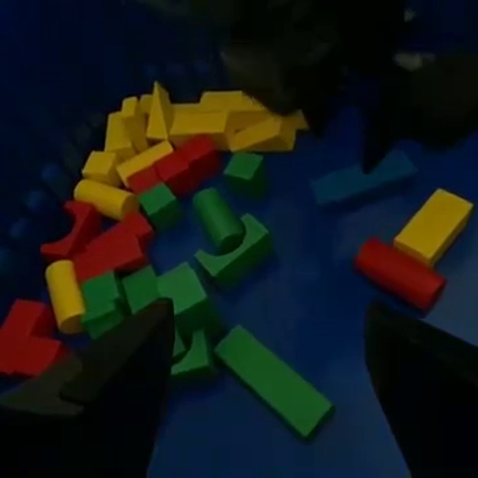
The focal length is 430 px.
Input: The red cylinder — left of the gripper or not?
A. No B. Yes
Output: A
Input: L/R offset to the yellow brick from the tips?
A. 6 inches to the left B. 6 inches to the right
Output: B
